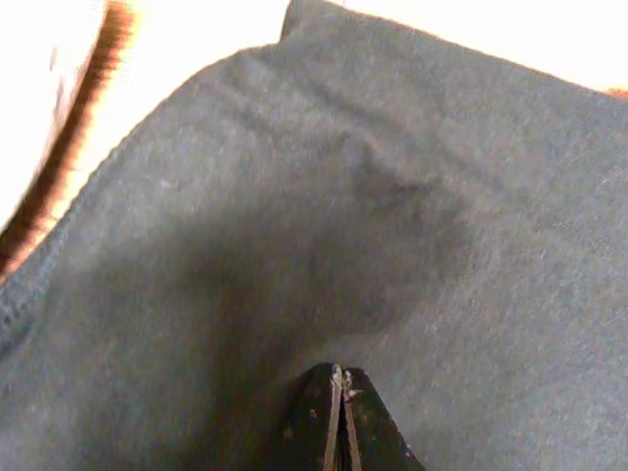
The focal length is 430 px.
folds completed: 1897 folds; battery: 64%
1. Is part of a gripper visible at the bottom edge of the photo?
Yes, the tip of a gripper shows at the bottom edge.
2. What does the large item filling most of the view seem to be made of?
Soft woven or knitted cloth
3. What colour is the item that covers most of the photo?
It is dark grey.
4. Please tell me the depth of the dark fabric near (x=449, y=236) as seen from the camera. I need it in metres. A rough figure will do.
0.12 metres
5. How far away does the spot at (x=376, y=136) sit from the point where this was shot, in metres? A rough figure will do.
0.13 metres
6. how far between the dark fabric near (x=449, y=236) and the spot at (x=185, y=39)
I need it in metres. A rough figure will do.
0.11 metres
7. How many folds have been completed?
1897 folds
